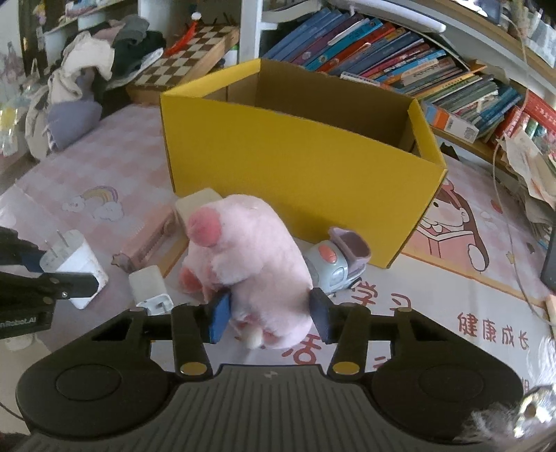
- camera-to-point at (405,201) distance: 17.5 cm
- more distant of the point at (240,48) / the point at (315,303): the point at (240,48)
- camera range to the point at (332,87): 31.8 cm
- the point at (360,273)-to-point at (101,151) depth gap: 13.3 cm
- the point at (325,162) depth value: 18.1 cm
